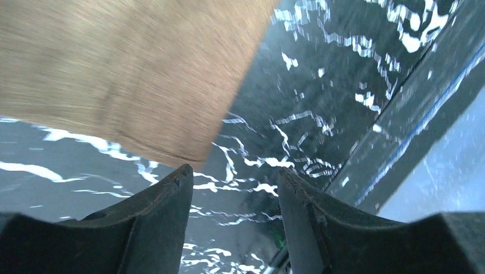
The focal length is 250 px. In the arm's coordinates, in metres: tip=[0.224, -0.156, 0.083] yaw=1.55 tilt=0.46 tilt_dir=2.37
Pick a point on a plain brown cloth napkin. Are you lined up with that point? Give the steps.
Plain brown cloth napkin: at (123, 69)
Spot straight below the gripper: (208, 119)
Error right in the picture ≈ -0.056 m
Error up in the picture ≈ 0.045 m
Picture right, in the arm's axes = (cos(yaw), sin(yaw)) = (cos(1.55), sin(1.55)) = (0.021, 1.000)
Picture up, in the arm's axes = (-sin(yaw), cos(yaw)) = (-1.000, 0.021)
Move = error right · picture right + error up · picture up = -0.056 · (0.021, 1.000) + 0.045 · (-1.000, 0.021) = (-0.046, -0.055) m
Goal = tip + move = (0.224, -0.156) + (-0.046, -0.055) = (0.178, -0.211) m
Length of the move = √((-0.046)² + (-0.055)²) = 0.072 m
Lined up (within 0.02 m)? 0.072 ≥ 0.02, so no
